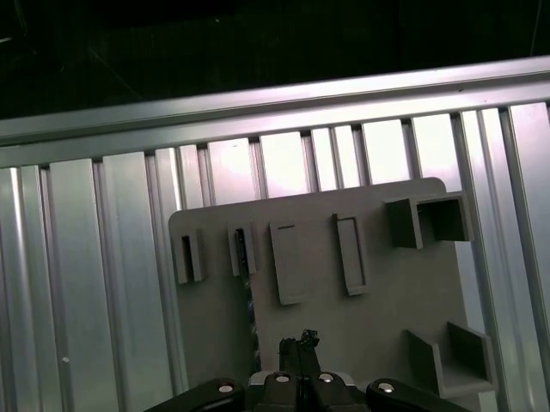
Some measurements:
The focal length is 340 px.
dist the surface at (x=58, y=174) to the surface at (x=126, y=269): 8.7 centimeters
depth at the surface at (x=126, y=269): 24.7 centimeters
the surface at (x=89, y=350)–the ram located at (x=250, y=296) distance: 12.3 centimeters
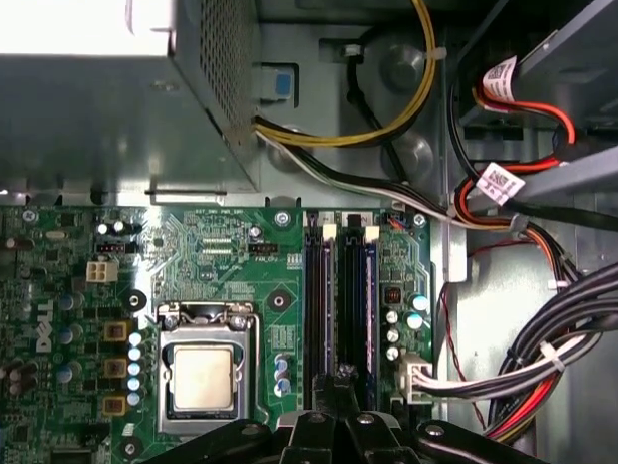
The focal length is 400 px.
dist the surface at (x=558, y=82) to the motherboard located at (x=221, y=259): 17.6 centimeters
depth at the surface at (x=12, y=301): 20.6 centimeters
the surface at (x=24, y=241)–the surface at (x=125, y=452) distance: 12.1 centimeters
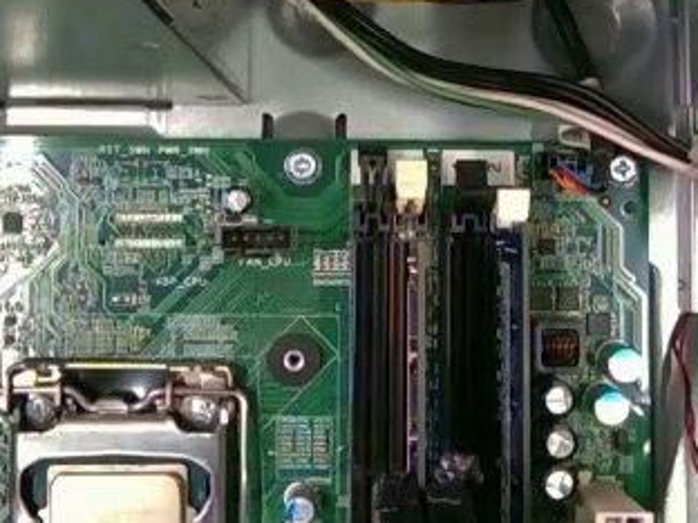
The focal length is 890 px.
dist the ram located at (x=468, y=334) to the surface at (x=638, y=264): 4.5 centimeters
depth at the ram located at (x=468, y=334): 19.1 centimeters
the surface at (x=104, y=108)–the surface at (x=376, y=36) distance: 6.7 centimeters
